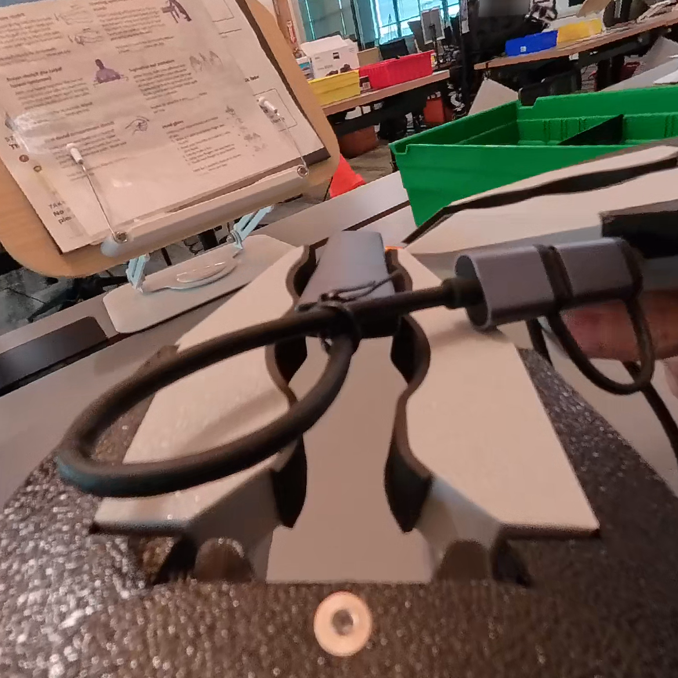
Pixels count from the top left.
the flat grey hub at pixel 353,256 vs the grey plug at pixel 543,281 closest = The grey plug
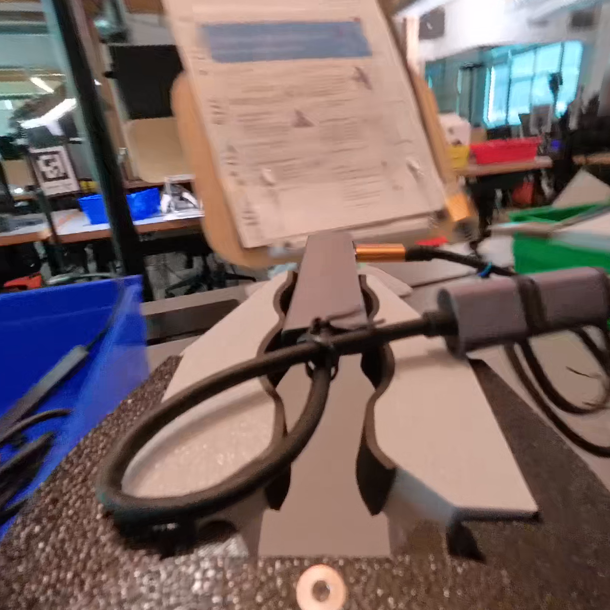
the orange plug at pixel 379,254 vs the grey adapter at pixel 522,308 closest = The grey adapter
